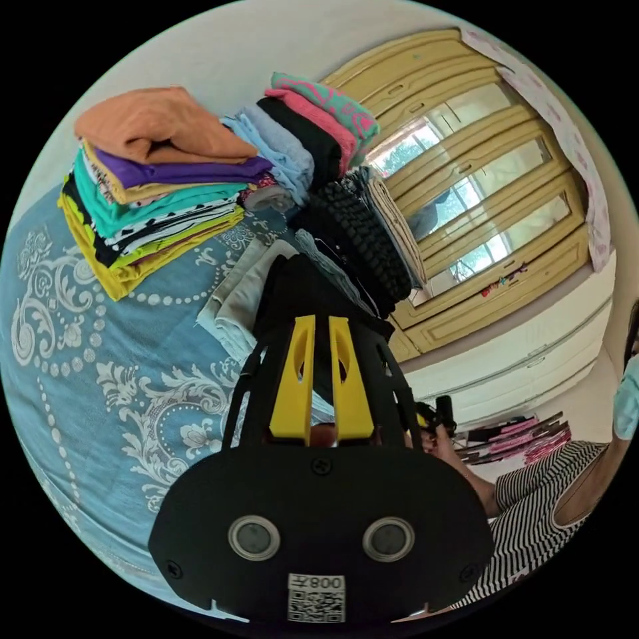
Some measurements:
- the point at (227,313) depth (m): 0.326
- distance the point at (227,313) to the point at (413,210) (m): 1.305
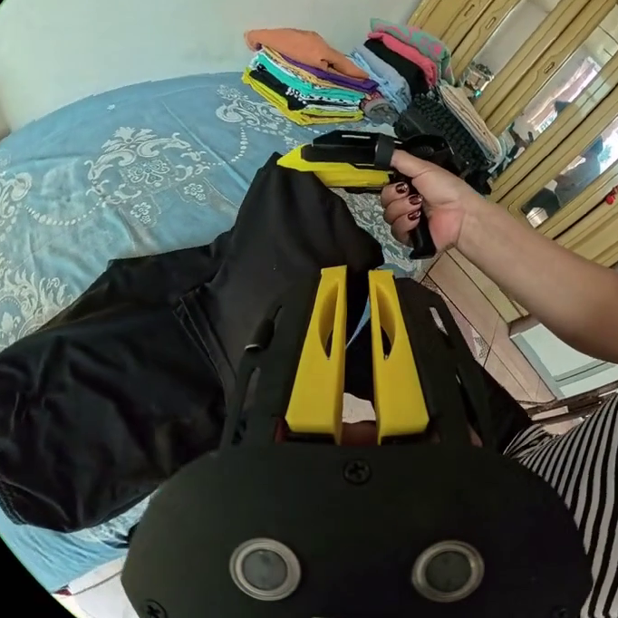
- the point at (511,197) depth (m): 1.315
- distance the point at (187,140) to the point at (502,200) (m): 1.931
